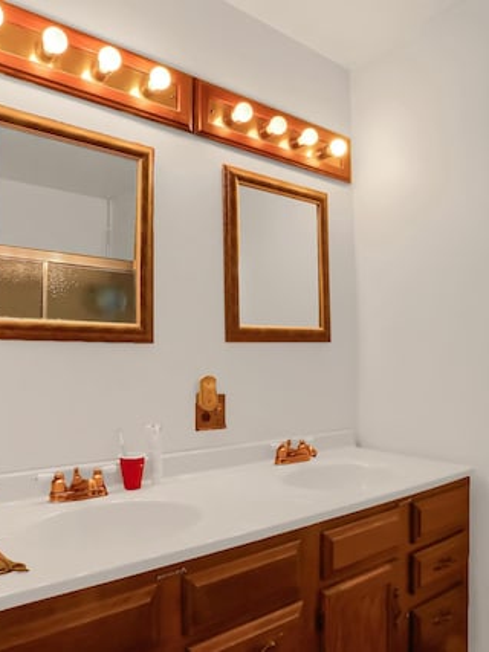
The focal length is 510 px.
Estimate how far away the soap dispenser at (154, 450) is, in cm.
160.1
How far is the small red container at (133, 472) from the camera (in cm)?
152.1
